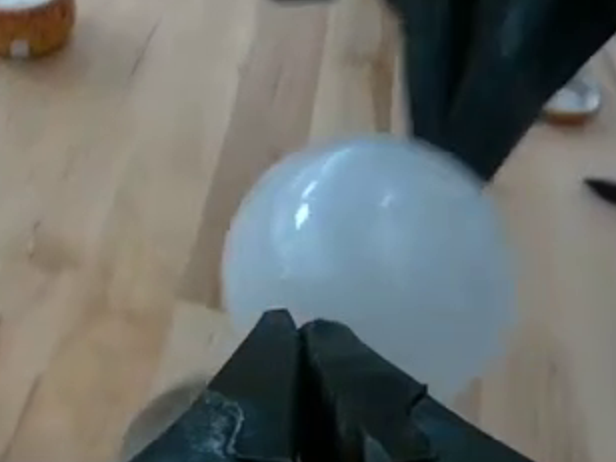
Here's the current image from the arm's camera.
The point at 205,123 sits 34.6 cm from the camera.
In the real scene, the point at 357,3 and the point at 355,61 are separated by 6.5 cm, point to point.
From the look of it, the point at 11,455 is 22.4 cm from the camera.
